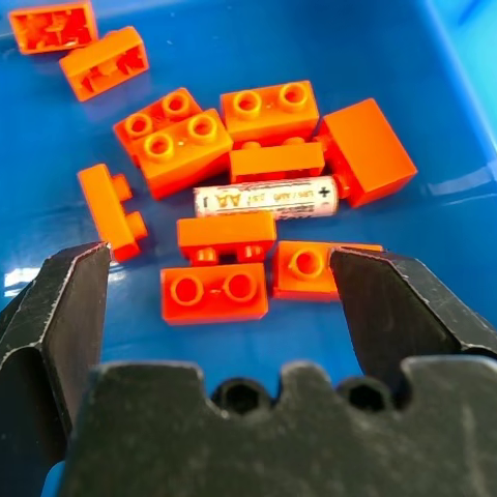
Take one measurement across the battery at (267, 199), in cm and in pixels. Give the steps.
Actual size ≈ 4.7 cm
Edges: (195, 204), (338, 195)
Size in pixels = √((338 − 195)² + (204 − 195)²) = 143 px
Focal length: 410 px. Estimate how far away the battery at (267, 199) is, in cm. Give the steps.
Depth = focal length × actual size / size in pixels = 410 × 4.7 / 143 = 13.5 cm
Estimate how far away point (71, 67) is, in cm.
15.0
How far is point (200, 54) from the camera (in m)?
0.17
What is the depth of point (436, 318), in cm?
6.4
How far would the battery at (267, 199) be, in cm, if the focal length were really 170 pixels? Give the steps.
Depth = focal length × actual size / size in pixels = 170 × 4.7 / 143 = 5.6 cm
